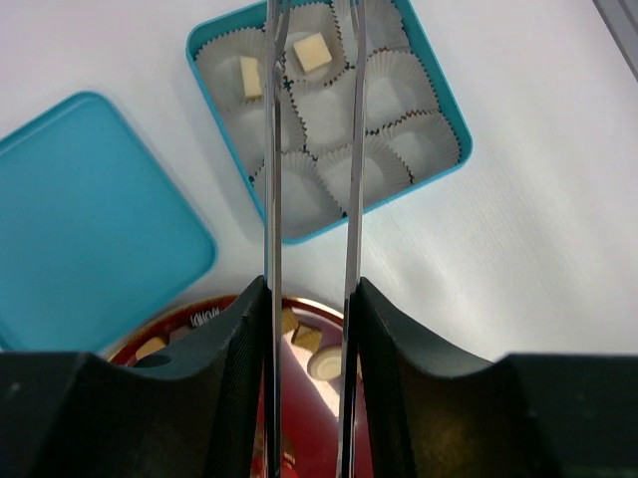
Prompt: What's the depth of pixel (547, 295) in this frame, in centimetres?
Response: 38.6 centimetres

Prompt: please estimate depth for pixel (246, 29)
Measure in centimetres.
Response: 32.6 centimetres

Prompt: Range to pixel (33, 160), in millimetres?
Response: 326 millimetres

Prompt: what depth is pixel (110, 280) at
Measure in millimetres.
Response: 331 millimetres

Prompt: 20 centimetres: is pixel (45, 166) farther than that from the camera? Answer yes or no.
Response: yes

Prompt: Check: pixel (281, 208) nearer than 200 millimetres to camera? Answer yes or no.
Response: no

